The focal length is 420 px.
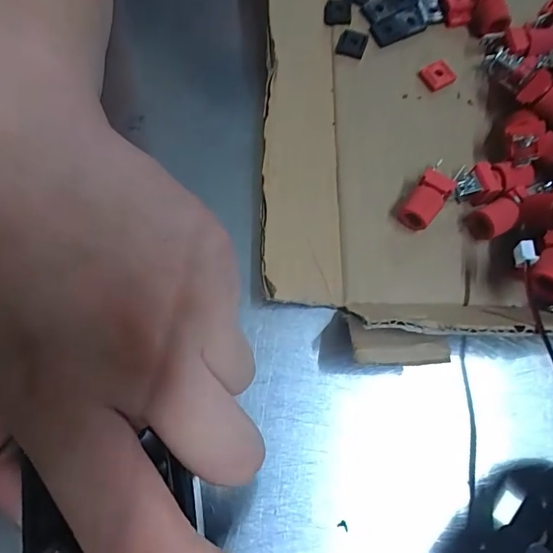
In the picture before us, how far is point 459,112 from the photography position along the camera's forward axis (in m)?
0.21

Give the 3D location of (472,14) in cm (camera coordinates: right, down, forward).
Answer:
(10.1, -13.6, 21.9)

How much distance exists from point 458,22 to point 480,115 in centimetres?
5.6

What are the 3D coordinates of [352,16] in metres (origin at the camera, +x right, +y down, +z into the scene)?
(0.040, -0.136, 0.217)

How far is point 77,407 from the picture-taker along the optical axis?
0.319 ft

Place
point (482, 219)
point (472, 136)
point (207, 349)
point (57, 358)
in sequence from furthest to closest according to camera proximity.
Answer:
point (472, 136)
point (482, 219)
point (207, 349)
point (57, 358)

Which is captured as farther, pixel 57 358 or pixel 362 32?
pixel 362 32

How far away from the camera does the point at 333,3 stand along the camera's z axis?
0.22m

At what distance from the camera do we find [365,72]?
0.21m

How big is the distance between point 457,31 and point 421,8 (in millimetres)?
23

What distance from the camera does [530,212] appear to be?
0.568ft

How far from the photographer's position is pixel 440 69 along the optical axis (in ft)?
0.68

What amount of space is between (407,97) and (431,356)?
13.1cm

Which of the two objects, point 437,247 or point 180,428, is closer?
point 180,428

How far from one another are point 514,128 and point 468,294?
0.251 feet

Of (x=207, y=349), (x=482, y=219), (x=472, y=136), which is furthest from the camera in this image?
(x=472, y=136)

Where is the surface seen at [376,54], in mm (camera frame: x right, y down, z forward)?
(51, -114, 214)

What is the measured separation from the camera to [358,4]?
0.22 metres

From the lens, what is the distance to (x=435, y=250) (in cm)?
18.3

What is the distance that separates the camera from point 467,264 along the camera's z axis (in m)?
0.18

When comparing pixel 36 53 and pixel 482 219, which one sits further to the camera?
pixel 482 219

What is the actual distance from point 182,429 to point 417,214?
0.408ft

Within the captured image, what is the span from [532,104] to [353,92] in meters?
0.08
